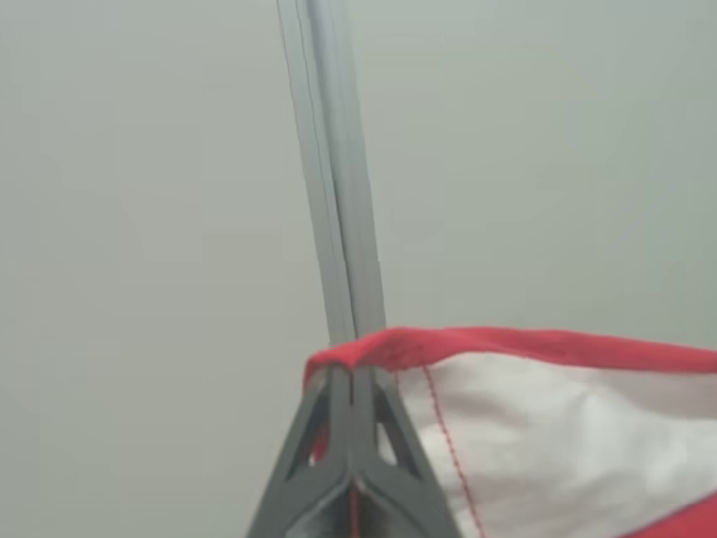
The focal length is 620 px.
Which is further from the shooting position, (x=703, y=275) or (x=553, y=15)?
(x=703, y=275)

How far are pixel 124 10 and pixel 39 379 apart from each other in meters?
0.324

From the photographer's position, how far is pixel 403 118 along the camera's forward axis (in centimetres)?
66.8

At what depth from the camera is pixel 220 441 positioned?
0.592 m

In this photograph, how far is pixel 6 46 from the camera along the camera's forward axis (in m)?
0.515

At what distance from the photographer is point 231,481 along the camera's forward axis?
596 mm

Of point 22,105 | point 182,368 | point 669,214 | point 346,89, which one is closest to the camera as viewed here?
point 22,105

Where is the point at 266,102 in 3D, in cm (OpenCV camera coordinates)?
(-8.6, -15.5, 60.7)

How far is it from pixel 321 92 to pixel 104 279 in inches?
10.75

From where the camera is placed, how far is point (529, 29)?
28.47 inches

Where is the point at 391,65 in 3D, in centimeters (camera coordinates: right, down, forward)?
(3.5, -20.6, 66.0)

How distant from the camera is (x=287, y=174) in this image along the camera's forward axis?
2.027ft

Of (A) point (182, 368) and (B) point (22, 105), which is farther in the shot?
(A) point (182, 368)

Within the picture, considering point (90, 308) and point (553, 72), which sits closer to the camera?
point (90, 308)

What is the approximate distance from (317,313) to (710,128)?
0.606 m

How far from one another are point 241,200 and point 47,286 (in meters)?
0.187

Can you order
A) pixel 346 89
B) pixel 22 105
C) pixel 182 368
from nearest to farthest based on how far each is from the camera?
1. pixel 22 105
2. pixel 182 368
3. pixel 346 89

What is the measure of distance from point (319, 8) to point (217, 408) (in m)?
0.398

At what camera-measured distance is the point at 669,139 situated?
821 mm

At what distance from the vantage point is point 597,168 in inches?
30.58

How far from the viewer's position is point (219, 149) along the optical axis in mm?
589

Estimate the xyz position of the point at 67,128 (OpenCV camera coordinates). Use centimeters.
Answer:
(-24.4, -11.7, 53.5)

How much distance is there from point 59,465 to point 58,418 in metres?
0.042
